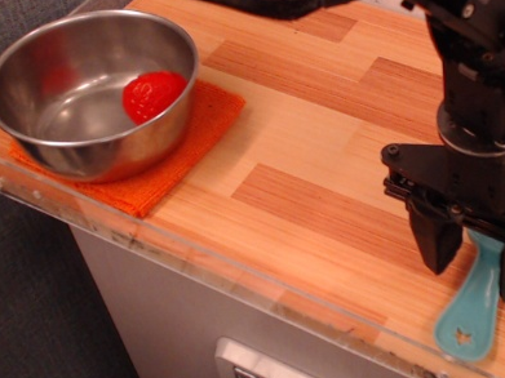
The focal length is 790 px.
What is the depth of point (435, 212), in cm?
36.1
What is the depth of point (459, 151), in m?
0.30
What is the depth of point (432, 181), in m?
0.35
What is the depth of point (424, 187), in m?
0.36
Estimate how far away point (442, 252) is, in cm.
38.8
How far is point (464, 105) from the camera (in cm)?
29.9
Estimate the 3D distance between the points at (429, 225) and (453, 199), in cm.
2.6
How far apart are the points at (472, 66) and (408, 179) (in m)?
0.10
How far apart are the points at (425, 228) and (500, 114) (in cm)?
9.9
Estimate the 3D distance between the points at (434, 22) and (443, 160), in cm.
8.9
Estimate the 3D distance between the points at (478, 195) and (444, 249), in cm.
6.6
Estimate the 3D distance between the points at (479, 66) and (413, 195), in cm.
9.8
